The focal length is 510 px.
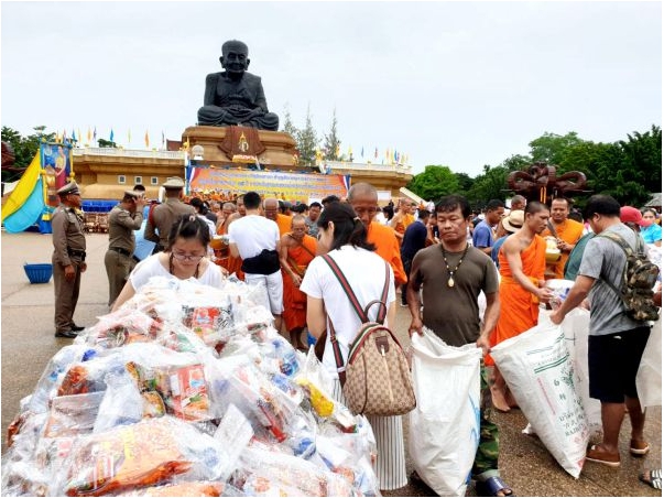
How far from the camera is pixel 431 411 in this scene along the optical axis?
2.42 metres

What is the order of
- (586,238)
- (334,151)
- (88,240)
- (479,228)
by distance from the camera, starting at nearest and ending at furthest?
(586,238), (479,228), (88,240), (334,151)

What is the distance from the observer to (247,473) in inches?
60.3

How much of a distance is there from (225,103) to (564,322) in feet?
80.1

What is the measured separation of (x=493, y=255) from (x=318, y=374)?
3312 millimetres

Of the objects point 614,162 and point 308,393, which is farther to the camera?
point 614,162

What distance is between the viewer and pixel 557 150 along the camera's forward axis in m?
53.3

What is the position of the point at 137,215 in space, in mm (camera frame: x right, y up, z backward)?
(-2152, 371, -5638)

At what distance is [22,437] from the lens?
1.75m

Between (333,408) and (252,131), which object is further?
(252,131)

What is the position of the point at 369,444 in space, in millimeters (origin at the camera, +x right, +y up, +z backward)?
(148, -775, -2026)

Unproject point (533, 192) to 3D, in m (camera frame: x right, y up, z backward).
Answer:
(3.07, 0.87, -7.80)

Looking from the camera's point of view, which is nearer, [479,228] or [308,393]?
[308,393]

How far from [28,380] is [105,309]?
2.88 meters

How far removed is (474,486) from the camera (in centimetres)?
271

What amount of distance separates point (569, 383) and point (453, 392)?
945 millimetres

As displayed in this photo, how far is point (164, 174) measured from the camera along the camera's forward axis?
2498cm

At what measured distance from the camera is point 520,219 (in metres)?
4.77

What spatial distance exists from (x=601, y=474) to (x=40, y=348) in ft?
15.9

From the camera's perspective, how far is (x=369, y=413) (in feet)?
7.07

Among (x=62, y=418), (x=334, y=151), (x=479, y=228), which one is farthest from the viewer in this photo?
(x=334, y=151)

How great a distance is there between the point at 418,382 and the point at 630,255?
4.67ft

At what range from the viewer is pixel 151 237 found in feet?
18.4
